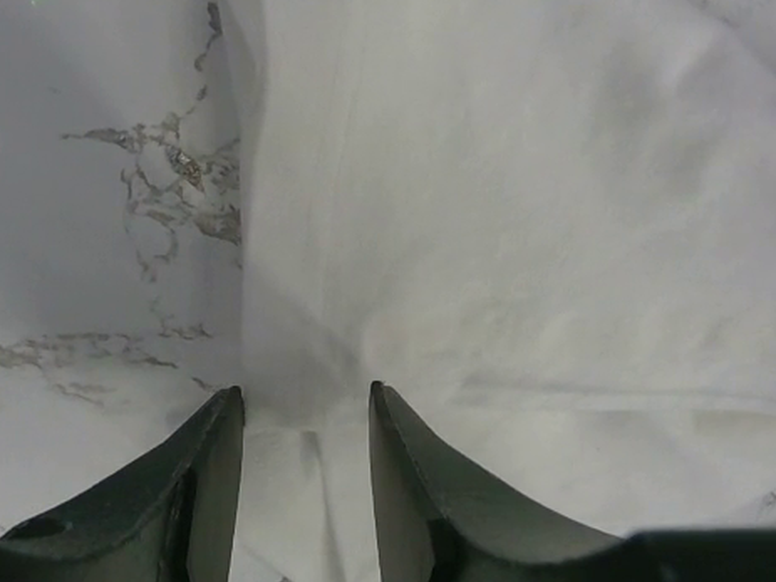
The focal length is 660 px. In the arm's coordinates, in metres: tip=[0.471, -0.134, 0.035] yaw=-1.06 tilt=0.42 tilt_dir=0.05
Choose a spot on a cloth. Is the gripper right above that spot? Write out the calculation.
Cloth: at (540, 208)
Where the gripper would land: (293, 371)
Error right in the image ≈ 0.056 m
Error up in the image ≈ 0.039 m
Image right, in the arm's axes = (cos(yaw), sin(yaw)) = (cos(-1.06), sin(-1.06)) = (0.489, -0.872)
Image up, in the arm's axes = (-sin(yaw), cos(yaw)) = (0.872, 0.489)
Move = error right · image right + error up · image up = 0.056 · (0.489, -0.872) + 0.039 · (0.872, 0.489) = (0.061, -0.030) m
New position = tip + move = (0.471, -0.134) + (0.061, -0.030) = (0.532, -0.164) m
Length of the move = √(0.061² + (-0.030)²) = 0.068 m
Lined up (within 0.02 m)? 0.068 ≥ 0.02, so no
